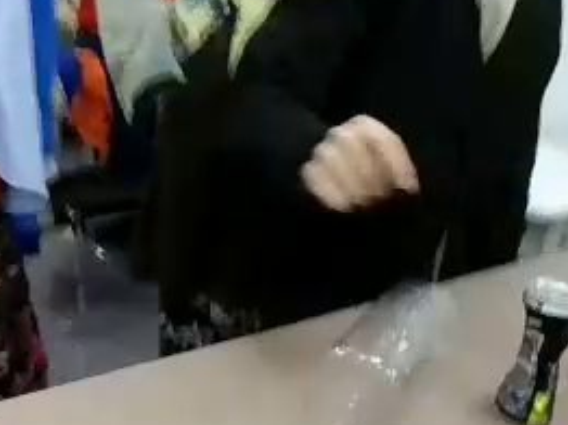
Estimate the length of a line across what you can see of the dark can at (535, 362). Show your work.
Actual size ≈ 13.1 cm
Edges: (518, 423), (560, 282)
Size in pixels = √((560 − 518)² + (423 − 282)²) = 147 px
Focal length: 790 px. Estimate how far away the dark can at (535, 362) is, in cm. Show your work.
Distance from the camera = focal length × actual size ÷ size in pixels = 790 × 13.1 ÷ 147 = 70.4 cm
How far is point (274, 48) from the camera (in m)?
0.82
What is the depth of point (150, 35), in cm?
129.5
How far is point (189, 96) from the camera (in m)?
1.34
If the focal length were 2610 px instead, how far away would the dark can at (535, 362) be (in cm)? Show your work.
Distance from the camera = focal length × actual size ÷ size in pixels = 2610 × 13.1 ÷ 147 = 232.6 cm
